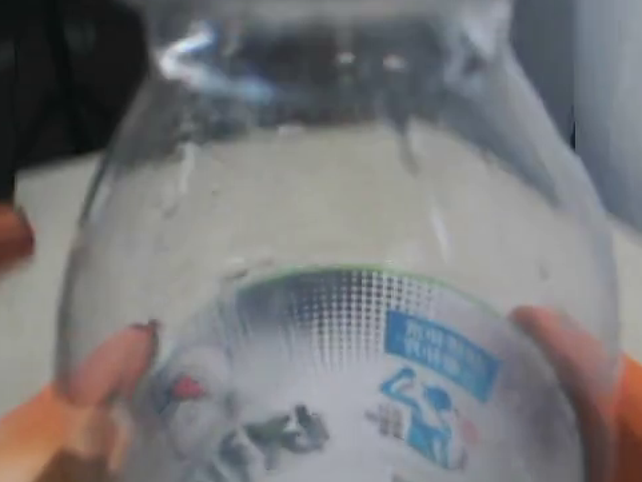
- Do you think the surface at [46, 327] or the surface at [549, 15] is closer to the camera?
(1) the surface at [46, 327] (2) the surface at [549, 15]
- 1
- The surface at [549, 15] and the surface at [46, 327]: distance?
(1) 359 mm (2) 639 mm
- 2
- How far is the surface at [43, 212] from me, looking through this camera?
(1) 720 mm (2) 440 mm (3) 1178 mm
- 1
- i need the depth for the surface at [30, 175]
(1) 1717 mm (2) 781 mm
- 2
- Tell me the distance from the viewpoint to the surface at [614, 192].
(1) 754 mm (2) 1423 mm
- 1
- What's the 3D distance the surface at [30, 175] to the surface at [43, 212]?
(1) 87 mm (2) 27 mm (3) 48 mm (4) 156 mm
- 1
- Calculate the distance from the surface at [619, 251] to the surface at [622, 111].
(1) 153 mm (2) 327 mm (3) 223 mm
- 1
